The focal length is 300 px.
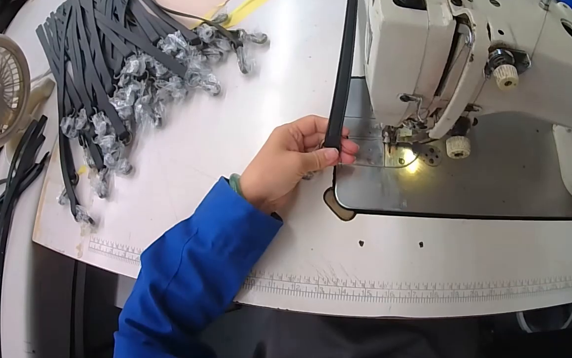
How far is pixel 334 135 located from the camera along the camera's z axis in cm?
31.0

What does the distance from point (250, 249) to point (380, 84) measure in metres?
0.191

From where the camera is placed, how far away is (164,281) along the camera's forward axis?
0.268 m

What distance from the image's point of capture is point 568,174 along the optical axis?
0.277m

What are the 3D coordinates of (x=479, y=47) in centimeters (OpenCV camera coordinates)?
(8.8, -6.1, 10.9)

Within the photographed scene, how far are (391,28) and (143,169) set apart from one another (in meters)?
0.361

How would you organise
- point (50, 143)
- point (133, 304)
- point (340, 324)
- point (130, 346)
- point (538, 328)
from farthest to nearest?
point (538, 328) > point (50, 143) > point (340, 324) > point (133, 304) > point (130, 346)

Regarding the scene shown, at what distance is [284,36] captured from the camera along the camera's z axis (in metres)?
0.426

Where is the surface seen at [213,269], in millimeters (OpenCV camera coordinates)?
(-71, 88, 281)

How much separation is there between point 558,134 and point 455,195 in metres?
0.213

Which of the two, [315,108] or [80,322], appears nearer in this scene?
[315,108]

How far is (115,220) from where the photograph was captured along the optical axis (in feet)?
1.225

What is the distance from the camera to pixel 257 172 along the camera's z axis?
28.9cm

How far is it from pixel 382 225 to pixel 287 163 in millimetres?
129

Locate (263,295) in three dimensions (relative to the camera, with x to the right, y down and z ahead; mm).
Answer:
(-26, 127, 314)

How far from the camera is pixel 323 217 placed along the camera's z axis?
1.096 ft

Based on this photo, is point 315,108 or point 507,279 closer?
point 507,279

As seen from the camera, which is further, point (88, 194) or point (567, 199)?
point (88, 194)

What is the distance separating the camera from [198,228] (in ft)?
0.954

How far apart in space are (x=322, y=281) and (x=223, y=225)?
0.121 m

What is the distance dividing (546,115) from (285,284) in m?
0.298

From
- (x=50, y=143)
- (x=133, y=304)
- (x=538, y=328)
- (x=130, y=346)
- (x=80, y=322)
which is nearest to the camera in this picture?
(x=130, y=346)

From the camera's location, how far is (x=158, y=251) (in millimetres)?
285
